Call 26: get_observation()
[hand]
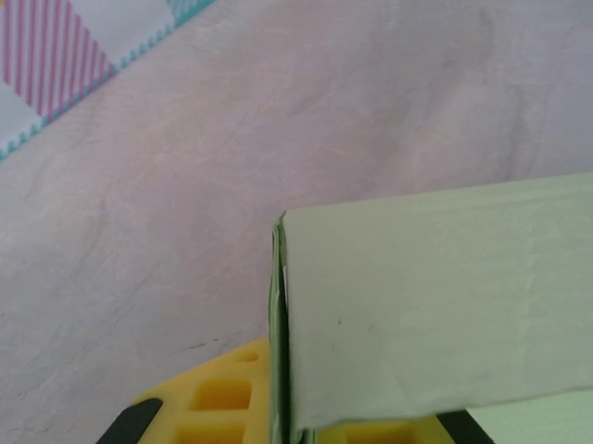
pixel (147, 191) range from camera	269 mm
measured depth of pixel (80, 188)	281 mm
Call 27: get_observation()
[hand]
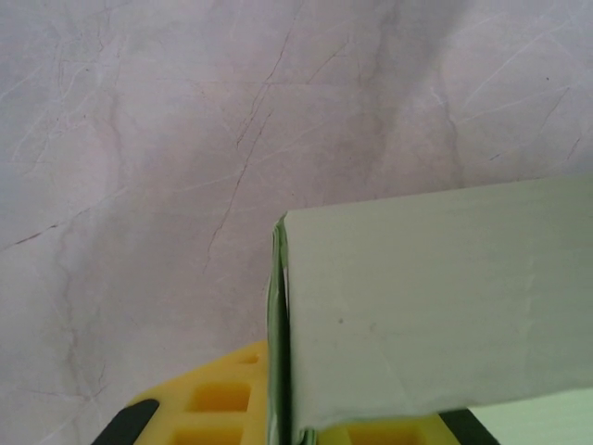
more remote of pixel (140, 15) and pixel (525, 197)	Pixel (140, 15)
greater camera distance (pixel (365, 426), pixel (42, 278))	Pixel (42, 278)
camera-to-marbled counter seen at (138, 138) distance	152 mm
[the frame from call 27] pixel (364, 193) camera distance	153 mm
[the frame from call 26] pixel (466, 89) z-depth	270 mm
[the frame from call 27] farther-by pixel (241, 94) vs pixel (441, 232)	95 mm
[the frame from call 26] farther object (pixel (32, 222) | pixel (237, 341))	Pixel (32, 222)
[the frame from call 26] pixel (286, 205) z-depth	243 mm
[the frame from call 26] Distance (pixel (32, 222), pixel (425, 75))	322 mm
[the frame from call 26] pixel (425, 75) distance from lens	283 mm
